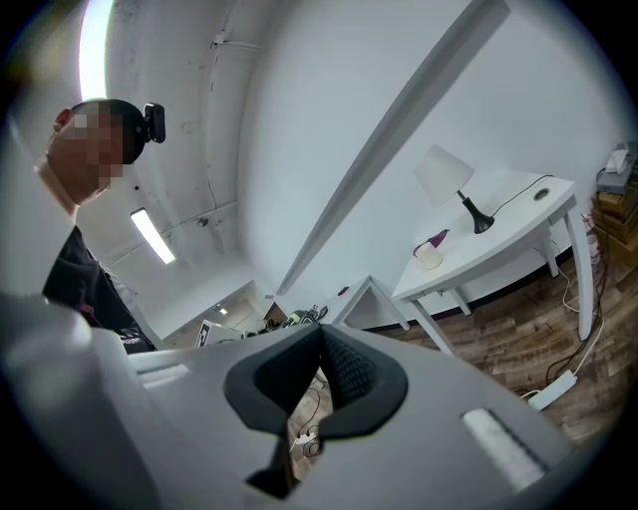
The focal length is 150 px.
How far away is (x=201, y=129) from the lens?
1213 mm

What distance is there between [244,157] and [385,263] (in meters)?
2.081

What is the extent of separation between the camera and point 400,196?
916 millimetres

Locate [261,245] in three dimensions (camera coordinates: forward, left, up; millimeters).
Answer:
(2490, 1035, 71)

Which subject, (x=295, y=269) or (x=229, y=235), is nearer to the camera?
(x=295, y=269)

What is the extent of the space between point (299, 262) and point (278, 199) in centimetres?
90.3

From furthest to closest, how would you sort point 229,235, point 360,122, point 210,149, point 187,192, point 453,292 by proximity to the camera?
point 229,235
point 187,192
point 210,149
point 453,292
point 360,122

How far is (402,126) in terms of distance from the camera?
27.10 inches

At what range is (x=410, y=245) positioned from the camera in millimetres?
1022

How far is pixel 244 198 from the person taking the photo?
2155mm

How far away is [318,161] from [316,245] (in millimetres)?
918

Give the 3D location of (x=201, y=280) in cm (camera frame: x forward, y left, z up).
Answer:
(290.7, 276.7, -71.2)

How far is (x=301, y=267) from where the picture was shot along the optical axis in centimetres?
217.6

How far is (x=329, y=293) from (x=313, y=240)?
2.630 feet

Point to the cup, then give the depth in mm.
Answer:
(429, 258), 533 mm

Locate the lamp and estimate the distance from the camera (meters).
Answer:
(446, 174), 0.387 meters

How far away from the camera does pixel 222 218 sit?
96.99 inches

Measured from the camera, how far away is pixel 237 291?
323.6cm

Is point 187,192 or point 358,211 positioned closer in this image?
point 358,211
